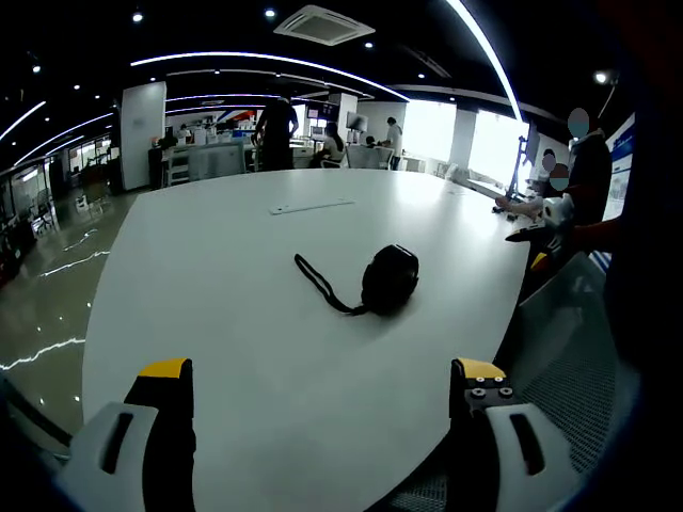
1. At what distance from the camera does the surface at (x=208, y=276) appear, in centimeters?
33.1 centimeters
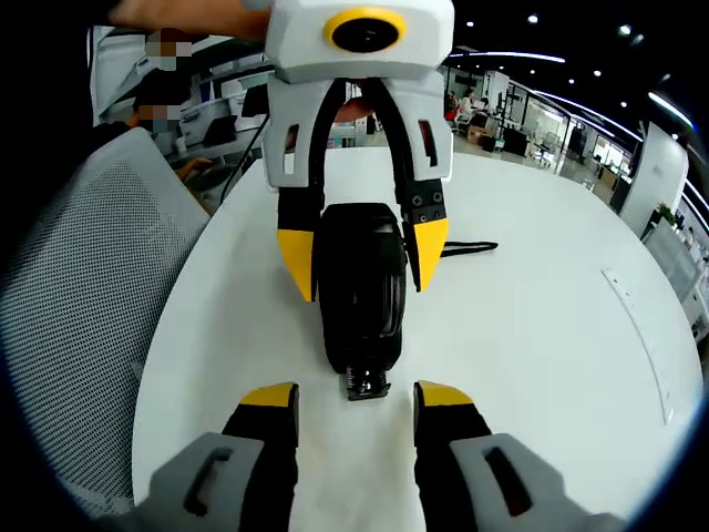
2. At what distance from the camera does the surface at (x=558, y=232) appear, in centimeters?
27.1 centimeters
